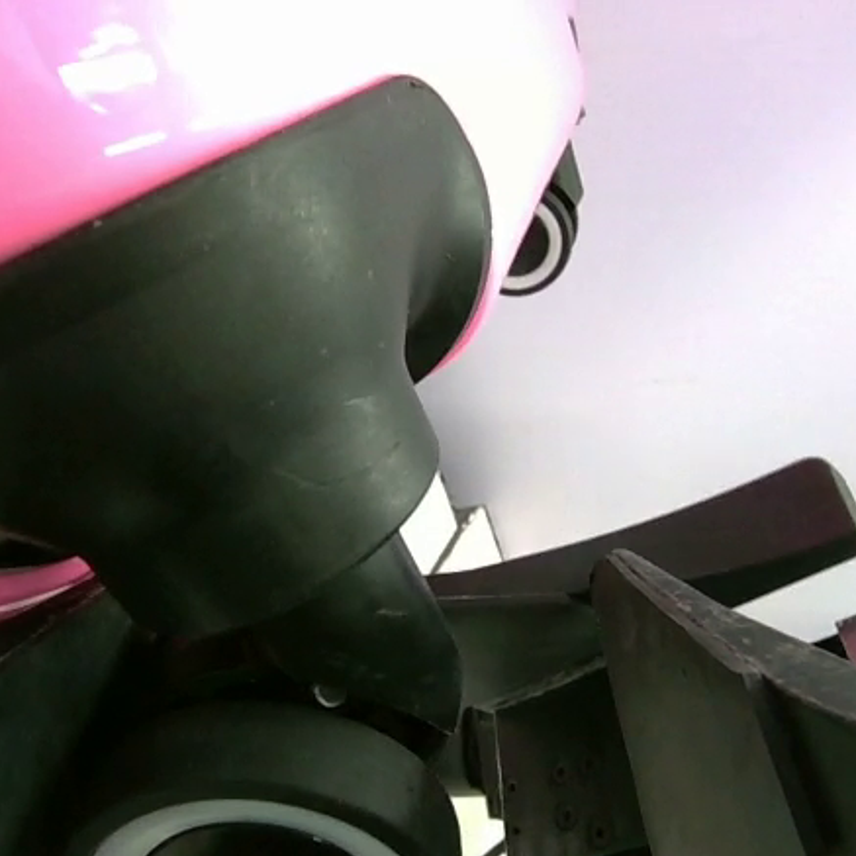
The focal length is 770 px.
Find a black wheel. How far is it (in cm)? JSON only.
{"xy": [243, 821], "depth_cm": 10.0}
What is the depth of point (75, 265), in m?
0.064
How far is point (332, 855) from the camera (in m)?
0.104
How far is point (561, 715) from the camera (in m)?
0.161
